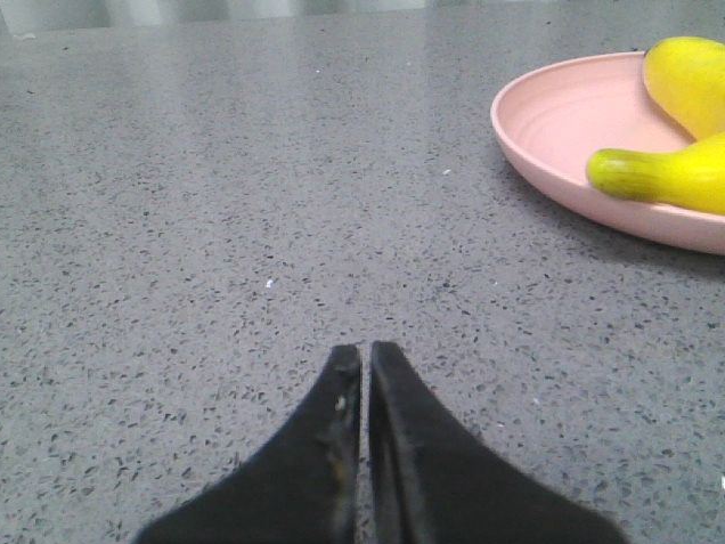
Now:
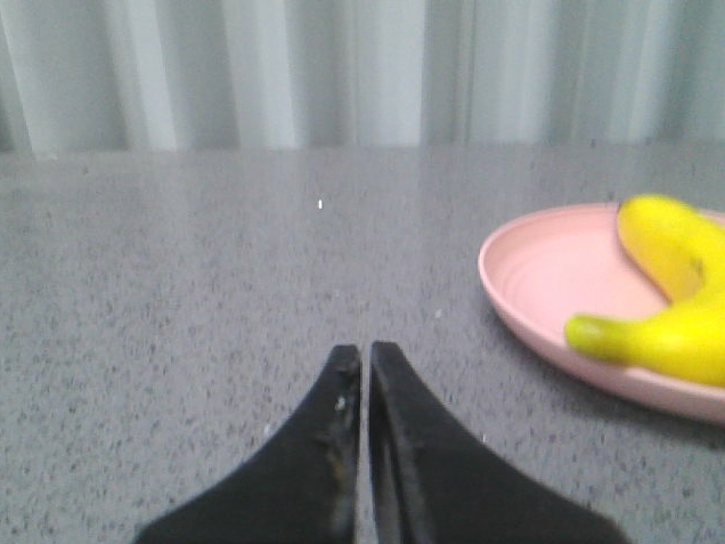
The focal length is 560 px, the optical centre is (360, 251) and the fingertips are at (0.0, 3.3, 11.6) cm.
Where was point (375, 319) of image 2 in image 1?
[379, 179]
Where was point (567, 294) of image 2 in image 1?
[585, 144]
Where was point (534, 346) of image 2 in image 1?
[550, 193]
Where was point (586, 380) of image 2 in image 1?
[606, 224]
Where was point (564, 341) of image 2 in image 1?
[585, 182]
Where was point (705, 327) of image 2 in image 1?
out of view
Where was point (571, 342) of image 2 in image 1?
[593, 180]
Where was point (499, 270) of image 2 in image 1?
[514, 122]
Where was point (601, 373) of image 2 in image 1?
[623, 215]
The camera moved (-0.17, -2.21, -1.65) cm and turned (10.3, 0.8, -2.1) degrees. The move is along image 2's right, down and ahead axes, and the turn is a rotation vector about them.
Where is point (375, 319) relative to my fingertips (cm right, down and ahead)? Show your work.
Same point in image 1: (379, 179)
Lens distortion: small
Without the rotation = (379, 179) rotated by (-10.3, -0.8, 2.1) degrees = (372, 281)
Disparity in y = 281 - 319 = -38 px
Pixels from centre = 281 - 251 = 30 px
Depth = (focal length · move down - pixels from centre · move ahead) / disparity = (560 · (-2.21) - 30 · (-1.65)) / (-38) = (-1237.6 - (-49.5)) / (-38) = -1188.1 / (-38) = 31.3 cm
Right of the camera = (x - centre x) · depth / focal length = (375 - 360) · 31.3 / 560 = 0.8 cm
Down from the camera = (y - centre y) · depth / focal length = (319 - 251) · 31.3 / 560 = 3.8 cm
Offset = (right, down, depth) - fingertips = (0.8, 3.8, 31.3) - (0.0, 3.3, 11.6) = (0.8, 0.5, 19.7) cm
Would closing now pinch that exact spot? no
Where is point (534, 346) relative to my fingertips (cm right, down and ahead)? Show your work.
Same point in image 1: (550, 193)
Lens distortion: small
Without the rotation = (550, 193) rotated by (-10.3, -0.8, 2.1) degrees = (541, 301)
Disparity in y = 301 - 346 = -45 px
Pixels from centre = 301 - 251 = 50 px
Depth = (focal length · move down - pixels from centre · move ahead) / disparity = (560 · (-2.21) - 50 · (-1.65)) / (-45) = (-1237.6 - (-82.5)) / (-45) = -1155.1 / (-45) = 25.7 cm
Right of the camera = (x - centre x) · depth / focal length = (534 - 360) · 25.7 / 560 = 8.0 cm
Down from the camera = (y - centre y) · depth / focal length = (346 - 251) · 25.7 / 560 = 4.4 cm
Offset = (right, down, depth) - fingertips = (8.0, 4.4, 25.7) - (0.0, 3.3, 11.6) = (8.0, 1.1, 14.1) cm
Would closing now pinch that exact spot? no
